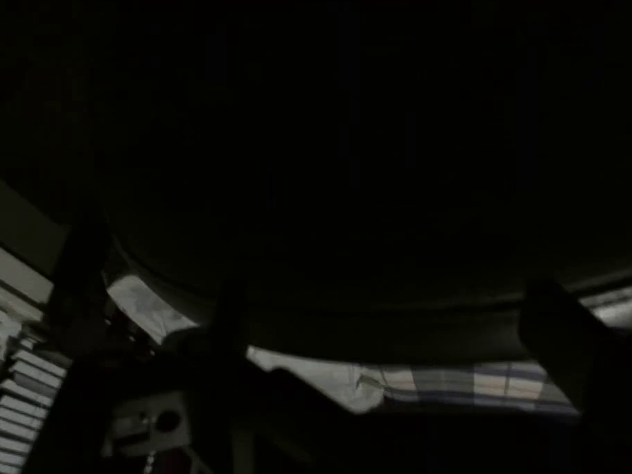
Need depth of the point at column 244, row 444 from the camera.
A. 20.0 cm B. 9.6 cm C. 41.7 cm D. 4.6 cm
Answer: B. 9.6 cm
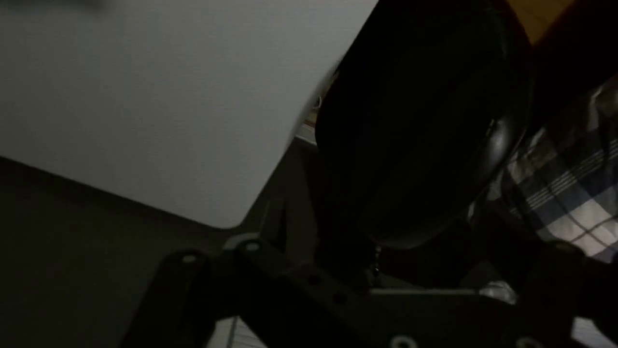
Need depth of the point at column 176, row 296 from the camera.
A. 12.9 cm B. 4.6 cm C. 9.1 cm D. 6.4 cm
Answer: C. 9.1 cm
